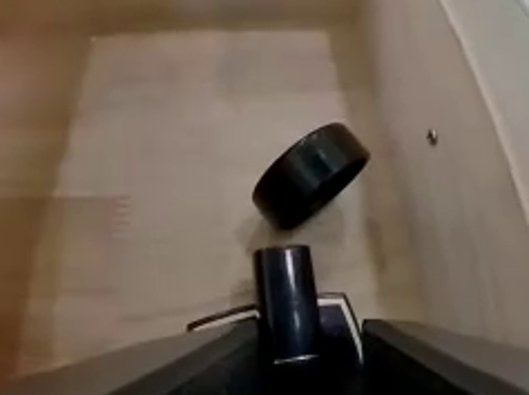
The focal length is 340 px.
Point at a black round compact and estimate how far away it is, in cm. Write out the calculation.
Pixel: (309, 172)
Opposite edges: (264, 215), (354, 135)
Span in pixels = sqrt((354 - 264)^2 + (215 - 135)^2) = 120 px
Actual span ≈ 4.7 cm
Distance = focal length * actual span / span in pixels = 340 * 4.7 / 120 = 13.3 cm
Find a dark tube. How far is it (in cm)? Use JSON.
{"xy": [289, 295], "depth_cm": 9.5}
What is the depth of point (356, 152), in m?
0.13
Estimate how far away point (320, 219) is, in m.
0.15
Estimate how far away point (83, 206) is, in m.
0.14
